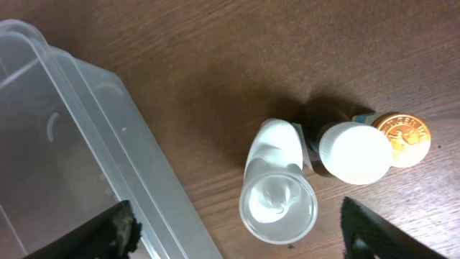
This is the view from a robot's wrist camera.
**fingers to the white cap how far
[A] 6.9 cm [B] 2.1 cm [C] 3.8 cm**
A

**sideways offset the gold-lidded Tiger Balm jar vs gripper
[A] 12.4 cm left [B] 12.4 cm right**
B

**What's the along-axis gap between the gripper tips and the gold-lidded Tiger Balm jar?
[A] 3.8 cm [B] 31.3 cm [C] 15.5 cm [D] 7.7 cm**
D

